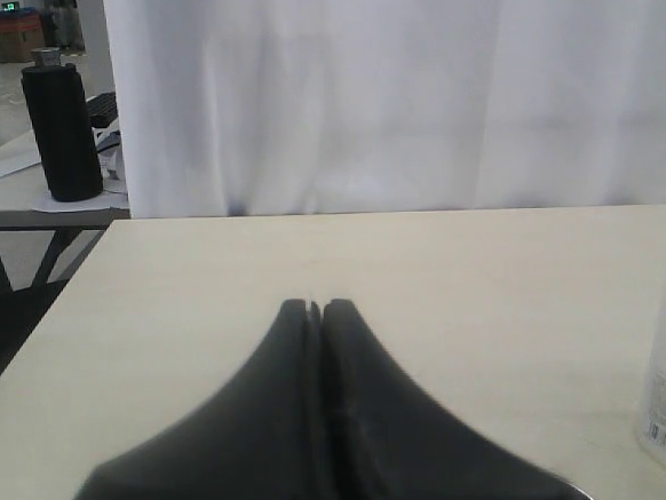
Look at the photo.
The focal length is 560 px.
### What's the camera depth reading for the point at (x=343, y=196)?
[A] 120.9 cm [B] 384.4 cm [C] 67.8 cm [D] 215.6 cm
C

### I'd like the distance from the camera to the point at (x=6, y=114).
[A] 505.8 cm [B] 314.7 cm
B

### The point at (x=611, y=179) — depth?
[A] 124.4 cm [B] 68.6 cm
B

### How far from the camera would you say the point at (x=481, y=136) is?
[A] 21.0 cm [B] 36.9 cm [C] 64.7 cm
C

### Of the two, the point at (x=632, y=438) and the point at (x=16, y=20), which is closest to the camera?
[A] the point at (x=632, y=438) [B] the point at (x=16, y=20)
A

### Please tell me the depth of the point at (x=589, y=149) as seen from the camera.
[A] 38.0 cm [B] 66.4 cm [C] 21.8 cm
B

